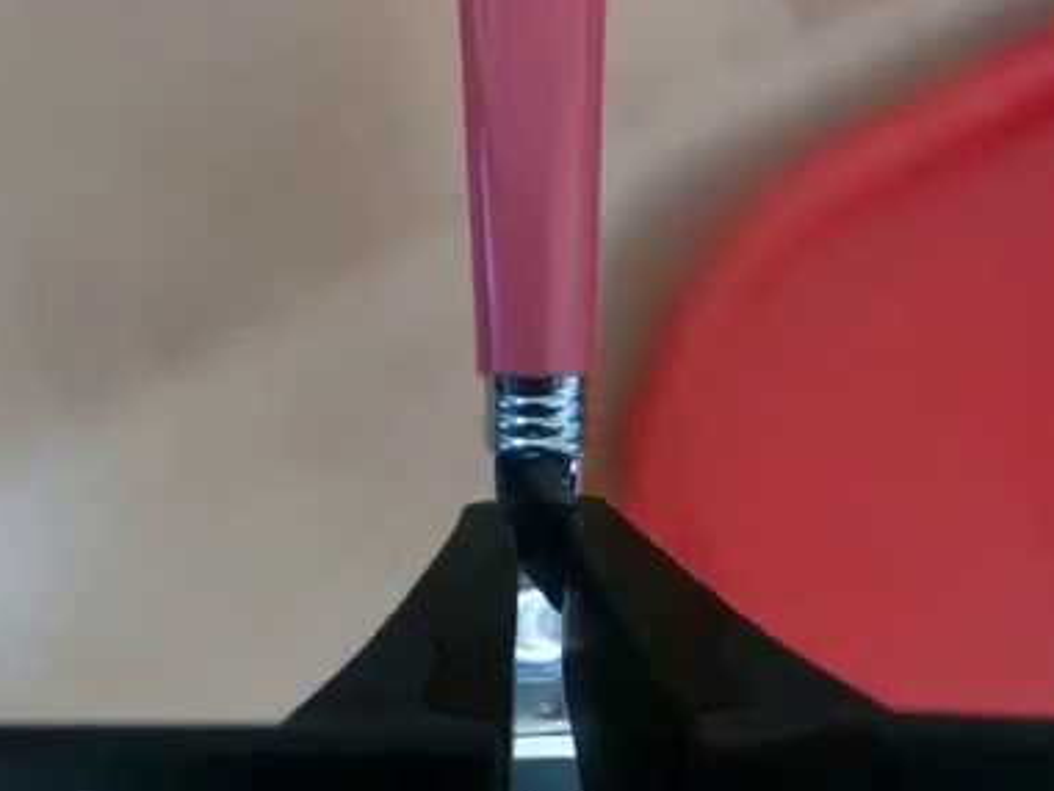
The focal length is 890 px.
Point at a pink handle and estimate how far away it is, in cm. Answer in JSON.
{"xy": [549, 6], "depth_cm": 9.0}
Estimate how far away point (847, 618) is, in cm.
19.7
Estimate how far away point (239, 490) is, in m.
0.171
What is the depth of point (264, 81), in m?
0.161
